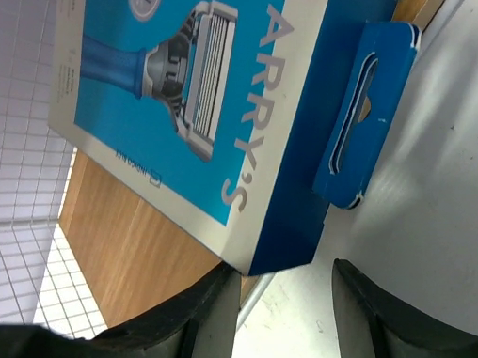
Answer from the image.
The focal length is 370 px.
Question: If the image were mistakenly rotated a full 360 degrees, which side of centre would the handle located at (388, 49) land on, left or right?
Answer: right

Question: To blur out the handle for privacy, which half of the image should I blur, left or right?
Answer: right

